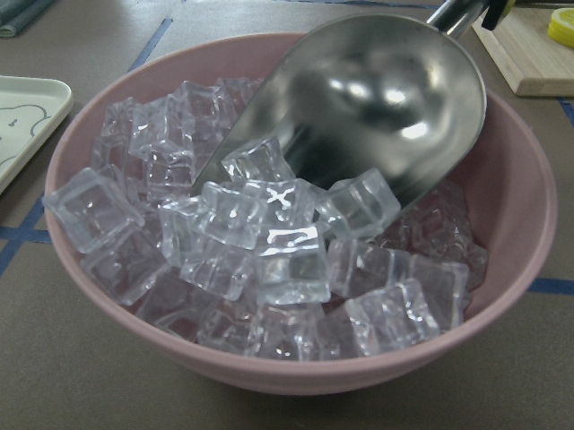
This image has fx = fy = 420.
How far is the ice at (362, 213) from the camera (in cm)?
18.0
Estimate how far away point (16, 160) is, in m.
0.29
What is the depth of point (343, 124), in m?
0.20
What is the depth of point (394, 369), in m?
0.13
